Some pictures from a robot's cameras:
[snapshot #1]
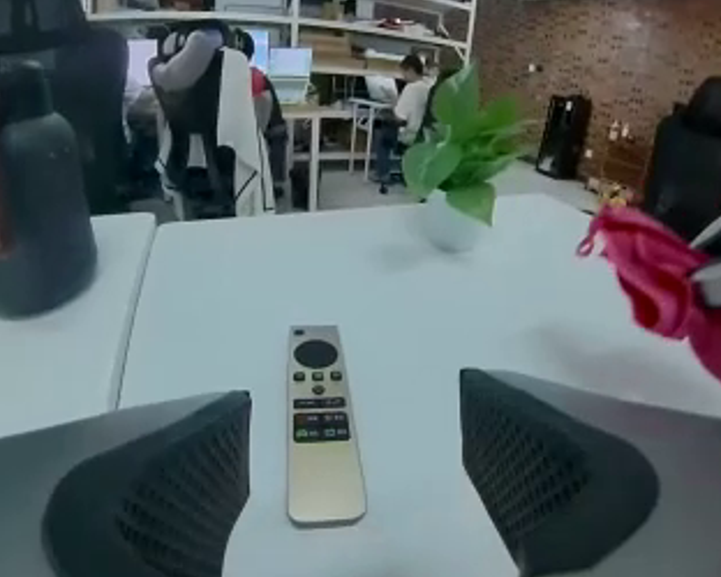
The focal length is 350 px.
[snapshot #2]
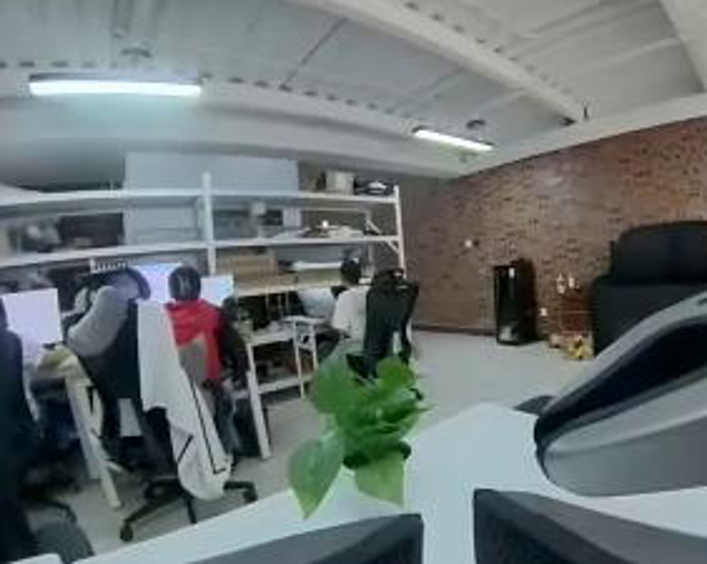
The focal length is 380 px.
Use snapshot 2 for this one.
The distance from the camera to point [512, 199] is 464.7 cm.
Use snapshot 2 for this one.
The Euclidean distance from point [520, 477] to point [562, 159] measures 469.4 cm.
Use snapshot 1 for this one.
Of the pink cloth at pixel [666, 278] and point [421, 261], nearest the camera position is the pink cloth at pixel [666, 278].
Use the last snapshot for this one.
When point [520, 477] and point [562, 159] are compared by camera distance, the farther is point [562, 159].
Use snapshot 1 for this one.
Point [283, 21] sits 233.8 cm from the camera.
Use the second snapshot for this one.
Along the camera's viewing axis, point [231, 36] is 262.9 cm out.
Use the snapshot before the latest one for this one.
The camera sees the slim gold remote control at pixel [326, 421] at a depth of 23.3 cm.
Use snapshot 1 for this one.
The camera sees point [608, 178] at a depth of 358.2 cm.
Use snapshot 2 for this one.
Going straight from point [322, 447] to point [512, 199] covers 494.3 cm.
